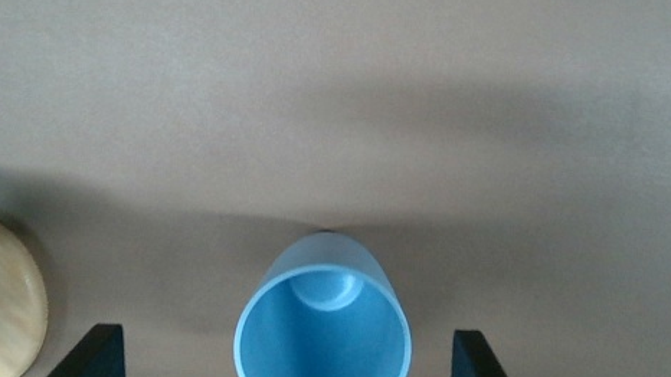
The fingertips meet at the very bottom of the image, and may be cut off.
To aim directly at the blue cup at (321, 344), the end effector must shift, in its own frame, down.
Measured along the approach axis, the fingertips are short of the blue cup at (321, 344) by 15.0 cm.
